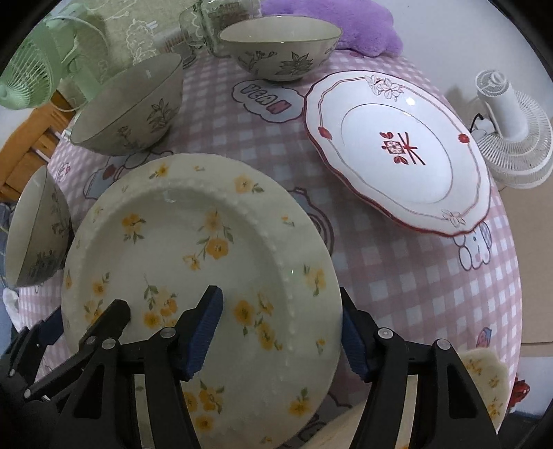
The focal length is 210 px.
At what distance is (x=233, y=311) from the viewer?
0.390 feet

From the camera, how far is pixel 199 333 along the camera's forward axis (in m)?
0.081

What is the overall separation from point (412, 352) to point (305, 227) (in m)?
0.080

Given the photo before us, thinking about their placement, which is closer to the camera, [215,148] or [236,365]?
[236,365]

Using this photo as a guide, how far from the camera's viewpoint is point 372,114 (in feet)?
0.531

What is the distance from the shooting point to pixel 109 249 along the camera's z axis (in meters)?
0.126

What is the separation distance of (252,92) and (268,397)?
262 millimetres

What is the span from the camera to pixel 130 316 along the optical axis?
119 mm

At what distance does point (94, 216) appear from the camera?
122mm

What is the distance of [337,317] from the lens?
93 mm

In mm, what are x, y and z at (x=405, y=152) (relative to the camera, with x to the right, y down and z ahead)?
(114, -74, 150)

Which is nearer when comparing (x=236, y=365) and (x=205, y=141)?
(x=236, y=365)

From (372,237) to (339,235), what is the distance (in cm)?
2.4

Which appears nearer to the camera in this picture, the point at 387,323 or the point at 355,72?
the point at 387,323

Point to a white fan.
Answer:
(511,127)

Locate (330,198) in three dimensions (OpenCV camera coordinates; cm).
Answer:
(4.0, -2.8, 14.7)

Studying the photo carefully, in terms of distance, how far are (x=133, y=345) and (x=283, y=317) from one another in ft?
0.238

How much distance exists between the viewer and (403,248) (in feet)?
0.431
